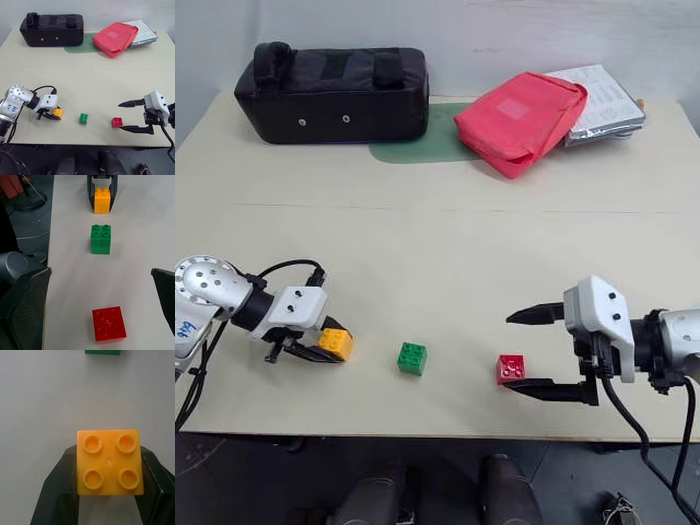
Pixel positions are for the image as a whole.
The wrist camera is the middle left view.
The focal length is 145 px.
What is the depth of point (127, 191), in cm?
34.2
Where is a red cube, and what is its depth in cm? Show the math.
Pixel: (108, 323)
Opposite edges: (93, 326), (123, 322)
Size in pixels = sqrt((123 - 93)^2 + (326 - 322)^2) = 30 px
True size: about 3.0 cm
Depth = focal length * true size / size in pixels = 145 * 3.0 / 30 = 14.5 cm
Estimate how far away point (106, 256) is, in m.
0.238
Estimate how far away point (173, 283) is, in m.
0.076
